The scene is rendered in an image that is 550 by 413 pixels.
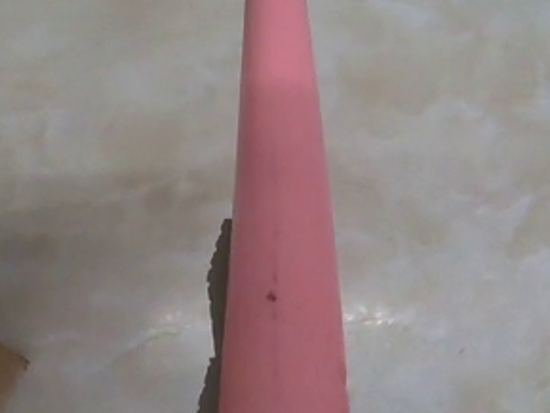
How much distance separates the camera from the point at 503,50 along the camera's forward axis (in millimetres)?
245

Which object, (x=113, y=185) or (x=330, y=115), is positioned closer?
(x=113, y=185)

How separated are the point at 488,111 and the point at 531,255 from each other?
4.8 cm

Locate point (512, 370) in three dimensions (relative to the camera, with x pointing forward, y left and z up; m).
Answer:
(0.232, -0.074, -0.051)

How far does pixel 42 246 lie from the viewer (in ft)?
0.650

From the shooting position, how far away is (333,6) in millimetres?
230

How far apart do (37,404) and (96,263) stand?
0.130 feet

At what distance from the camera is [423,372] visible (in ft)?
0.734

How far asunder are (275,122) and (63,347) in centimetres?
12.1

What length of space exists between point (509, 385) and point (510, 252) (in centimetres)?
4.2

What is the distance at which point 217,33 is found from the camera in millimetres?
219

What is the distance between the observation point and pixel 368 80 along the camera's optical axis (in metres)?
0.230

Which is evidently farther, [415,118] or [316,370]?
[415,118]

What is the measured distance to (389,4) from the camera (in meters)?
0.235

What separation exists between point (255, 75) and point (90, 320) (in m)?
0.113

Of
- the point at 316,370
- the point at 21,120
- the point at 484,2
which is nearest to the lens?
the point at 316,370

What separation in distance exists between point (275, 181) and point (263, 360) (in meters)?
0.025

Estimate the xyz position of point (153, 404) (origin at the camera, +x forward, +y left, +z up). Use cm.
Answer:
(20.1, 3.3, -5.4)

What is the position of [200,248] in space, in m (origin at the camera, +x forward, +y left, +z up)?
(0.210, 0.021, -0.012)

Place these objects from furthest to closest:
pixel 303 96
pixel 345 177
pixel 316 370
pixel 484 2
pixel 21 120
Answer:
1. pixel 484 2
2. pixel 345 177
3. pixel 21 120
4. pixel 303 96
5. pixel 316 370

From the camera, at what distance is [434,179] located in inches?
9.15

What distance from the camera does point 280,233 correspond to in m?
0.087
